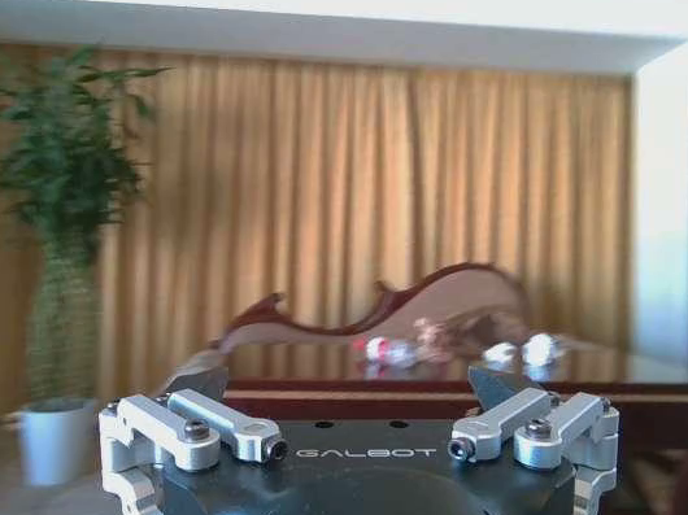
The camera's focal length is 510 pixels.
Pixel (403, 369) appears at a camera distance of 1.21 m.
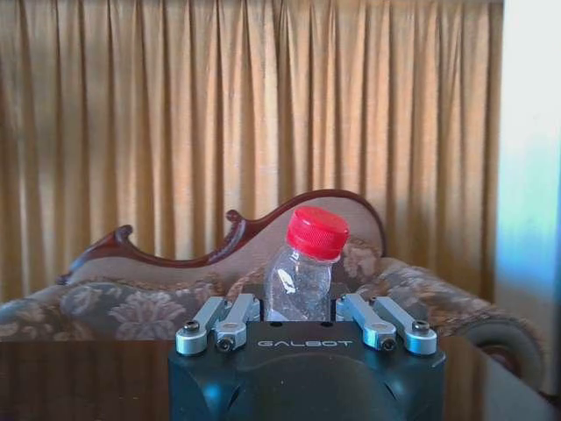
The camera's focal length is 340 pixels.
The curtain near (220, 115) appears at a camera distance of 2.27 m.
